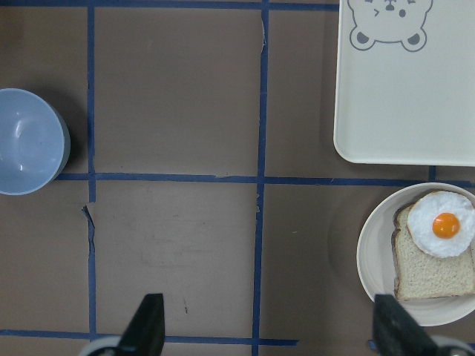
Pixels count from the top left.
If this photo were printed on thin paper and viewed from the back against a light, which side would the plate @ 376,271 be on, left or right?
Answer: Left.
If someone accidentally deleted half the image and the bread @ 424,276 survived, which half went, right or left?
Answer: Left.
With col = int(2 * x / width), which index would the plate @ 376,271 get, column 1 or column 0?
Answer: Column 1.
